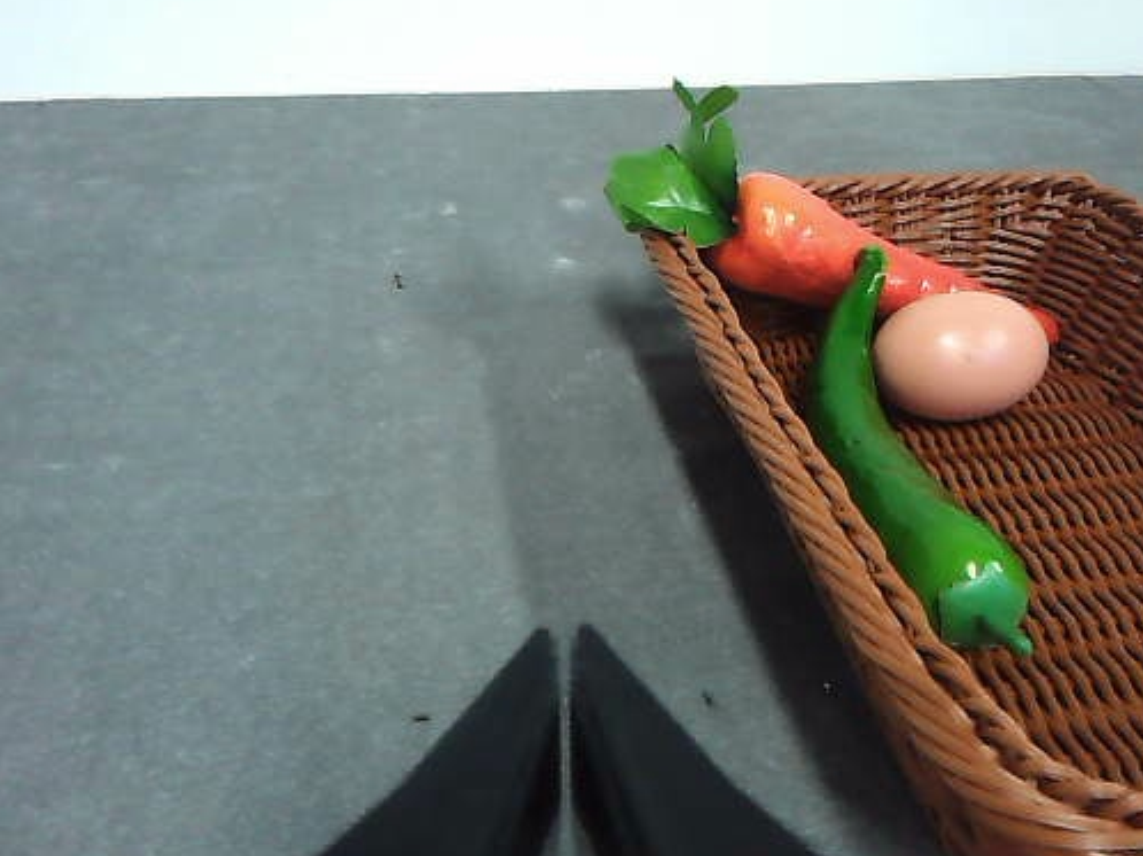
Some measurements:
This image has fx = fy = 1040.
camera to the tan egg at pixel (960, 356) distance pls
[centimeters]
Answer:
About 34.2cm from the camera.
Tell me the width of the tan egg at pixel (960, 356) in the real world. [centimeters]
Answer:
Somewhere near 5.8cm.
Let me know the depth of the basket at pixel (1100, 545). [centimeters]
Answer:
I'd estimate 31.6cm.
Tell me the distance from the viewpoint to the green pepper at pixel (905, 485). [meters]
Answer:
Looks like 0.282m.
